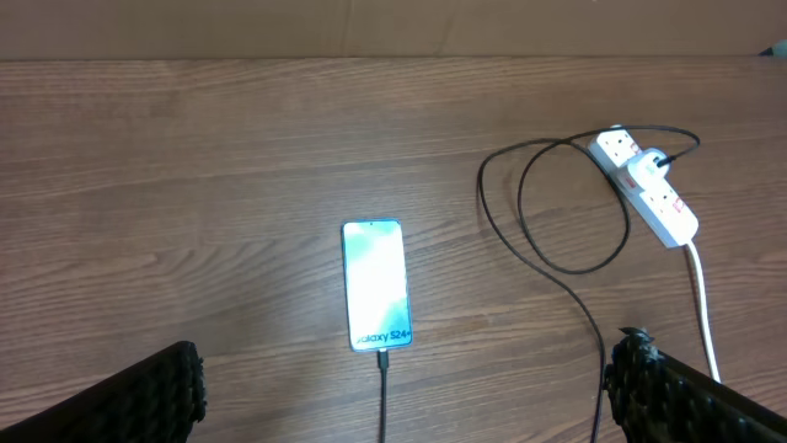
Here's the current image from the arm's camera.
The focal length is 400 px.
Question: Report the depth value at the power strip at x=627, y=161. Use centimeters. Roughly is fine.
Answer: 59

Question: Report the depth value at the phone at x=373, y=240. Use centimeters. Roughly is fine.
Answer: 51

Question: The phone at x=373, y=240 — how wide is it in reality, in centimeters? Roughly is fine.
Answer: 8

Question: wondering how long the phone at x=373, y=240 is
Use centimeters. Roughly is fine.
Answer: 16

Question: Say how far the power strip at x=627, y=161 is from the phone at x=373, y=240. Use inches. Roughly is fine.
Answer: 16

